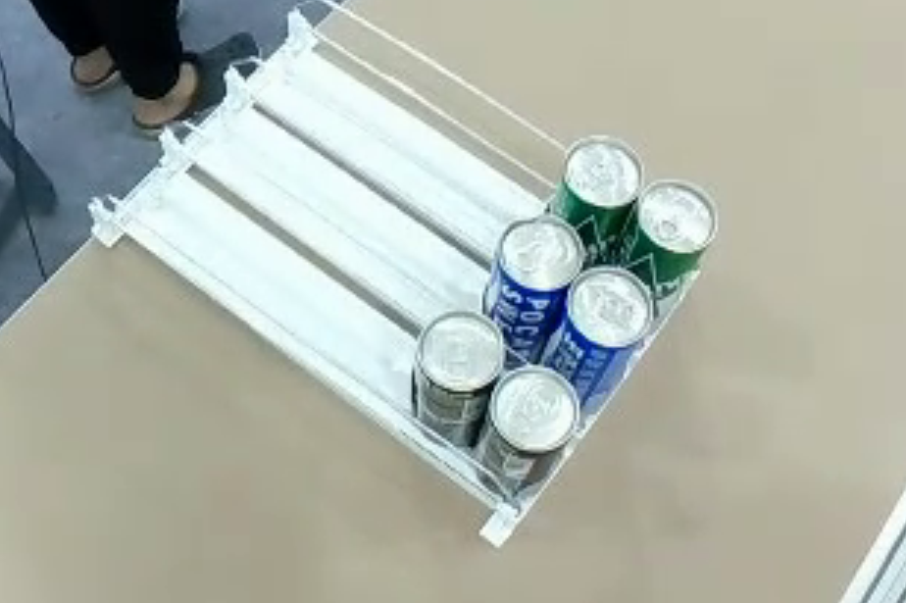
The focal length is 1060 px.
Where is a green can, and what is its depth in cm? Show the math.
Position in the image: (601, 175)
Edges: (559, 188), (629, 210)
Apparent size = √((629 - 559)² + (210 - 188)²) = 73 px
Actual size ≈ 4.5 cm
Distance = focal length · actual size / apparent size = 1060 · 4.5 / 73 = 65.3 cm
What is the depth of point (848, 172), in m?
0.804
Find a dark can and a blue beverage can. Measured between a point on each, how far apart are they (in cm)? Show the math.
Dark can: pixel (457, 351), depth ≈ 61.4 cm
Blue beverage can: pixel (542, 257), depth ≈ 61.7 cm
Gap across the image ≈ 7.5 cm
Depth gap = 61.7 - 61.4 = 0.3 cm
Distance = √(gap across the image² + depth gap²) = √(7.5² + 0.3²) = 7.5 cm
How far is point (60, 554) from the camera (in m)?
0.695
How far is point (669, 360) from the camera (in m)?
0.743
